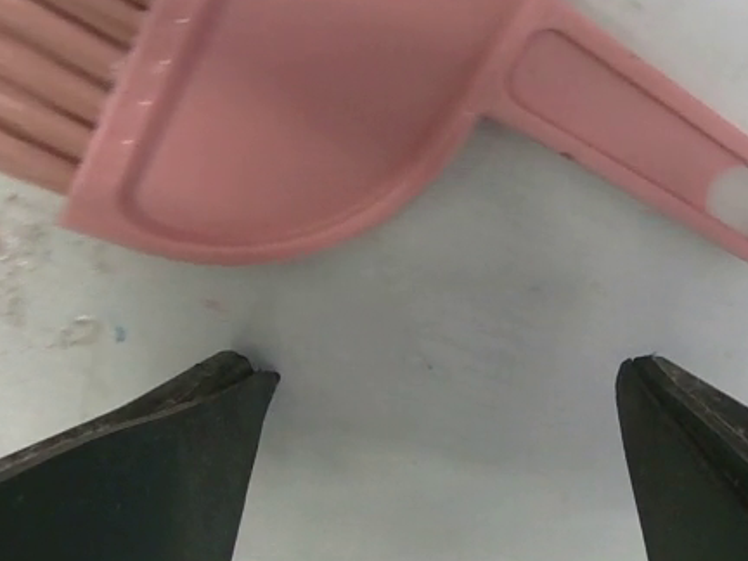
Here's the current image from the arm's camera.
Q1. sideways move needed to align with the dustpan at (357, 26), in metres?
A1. Left 0.012 m.

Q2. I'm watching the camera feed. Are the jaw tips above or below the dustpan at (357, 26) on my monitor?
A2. Below.

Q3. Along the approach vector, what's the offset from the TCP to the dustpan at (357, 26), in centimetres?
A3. 2.6 cm.

